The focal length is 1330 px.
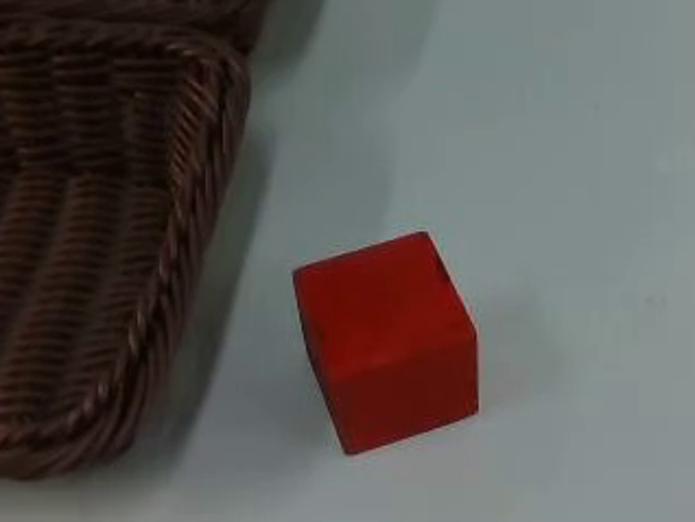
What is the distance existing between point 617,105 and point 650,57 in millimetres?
35

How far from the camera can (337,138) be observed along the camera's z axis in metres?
0.562

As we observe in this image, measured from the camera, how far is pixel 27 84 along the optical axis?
53.0 cm

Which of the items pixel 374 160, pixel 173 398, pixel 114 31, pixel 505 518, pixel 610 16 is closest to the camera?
pixel 505 518

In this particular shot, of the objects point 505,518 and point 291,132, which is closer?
point 505,518

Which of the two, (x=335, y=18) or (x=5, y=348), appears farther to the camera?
(x=335, y=18)

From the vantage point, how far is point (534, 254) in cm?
50.9

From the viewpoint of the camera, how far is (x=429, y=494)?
1.459 ft

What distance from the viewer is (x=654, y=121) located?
21.66 inches

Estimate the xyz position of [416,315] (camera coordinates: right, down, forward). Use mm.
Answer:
(22, 18, 433)

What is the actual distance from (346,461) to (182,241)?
0.093 meters

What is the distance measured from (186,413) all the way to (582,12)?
0.264 meters

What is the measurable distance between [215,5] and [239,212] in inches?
3.21

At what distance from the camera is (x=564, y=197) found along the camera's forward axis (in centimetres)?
52.7

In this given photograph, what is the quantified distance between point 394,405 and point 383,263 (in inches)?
1.90

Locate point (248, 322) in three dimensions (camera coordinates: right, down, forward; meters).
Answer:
(-0.037, 0.023, 0.502)

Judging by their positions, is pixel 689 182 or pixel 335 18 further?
pixel 335 18

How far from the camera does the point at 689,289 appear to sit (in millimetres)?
490

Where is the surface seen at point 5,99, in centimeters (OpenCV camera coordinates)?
(-13.2, -6.3, 53.6)

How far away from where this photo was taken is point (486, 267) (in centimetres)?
50.7

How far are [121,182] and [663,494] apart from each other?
0.246 metres

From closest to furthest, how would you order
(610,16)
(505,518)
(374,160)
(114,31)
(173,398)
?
(505,518) → (173,398) → (114,31) → (374,160) → (610,16)

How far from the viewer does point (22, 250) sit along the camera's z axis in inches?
20.52
